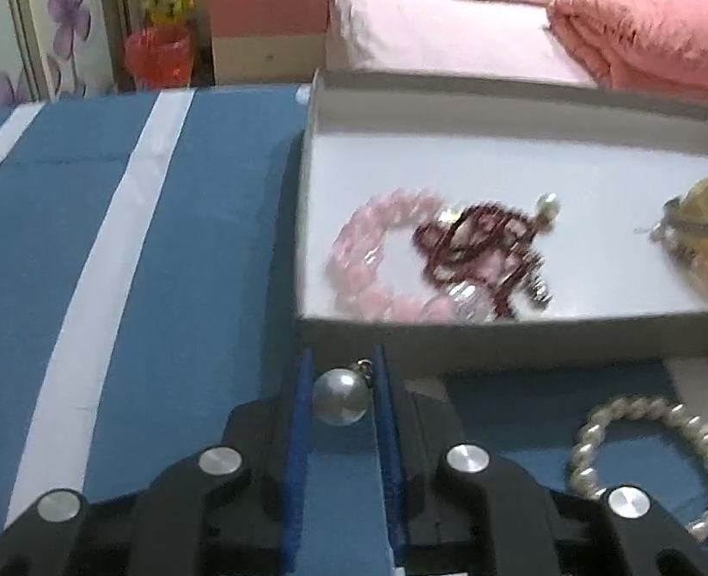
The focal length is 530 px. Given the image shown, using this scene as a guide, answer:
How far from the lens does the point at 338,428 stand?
18.3 centimetres

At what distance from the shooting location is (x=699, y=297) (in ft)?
0.754

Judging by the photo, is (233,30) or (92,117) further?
(233,30)

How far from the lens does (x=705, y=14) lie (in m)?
0.992

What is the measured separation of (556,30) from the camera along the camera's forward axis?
1337 millimetres

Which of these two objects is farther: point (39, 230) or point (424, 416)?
point (39, 230)

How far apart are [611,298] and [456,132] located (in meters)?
0.154

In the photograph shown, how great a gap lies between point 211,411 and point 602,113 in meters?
0.319

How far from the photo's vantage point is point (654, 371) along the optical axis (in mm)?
200

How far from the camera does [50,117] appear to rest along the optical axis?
0.337 metres

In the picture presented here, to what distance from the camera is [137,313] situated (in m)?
0.215

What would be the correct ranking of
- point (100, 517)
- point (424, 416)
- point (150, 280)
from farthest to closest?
point (150, 280)
point (424, 416)
point (100, 517)

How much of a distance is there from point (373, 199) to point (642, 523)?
0.698 feet

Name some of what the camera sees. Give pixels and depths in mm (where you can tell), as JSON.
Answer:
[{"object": "white pearl bracelet", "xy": [644, 460]}, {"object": "desk", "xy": [0, 272], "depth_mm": 226}, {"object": "pearl pendant", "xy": [339, 397], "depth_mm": 126}, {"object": "shallow grey box", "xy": [593, 336], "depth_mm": 183}, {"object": "pink bead bracelet", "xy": [372, 254]}]

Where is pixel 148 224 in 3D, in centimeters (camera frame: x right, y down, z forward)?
(-10.5, -3.1, 25.5)

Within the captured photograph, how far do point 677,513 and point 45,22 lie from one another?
168.4 centimetres

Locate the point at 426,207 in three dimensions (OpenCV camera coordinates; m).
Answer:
(0.036, -0.040, 0.259)

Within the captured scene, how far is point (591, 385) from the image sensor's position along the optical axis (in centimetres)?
19.7
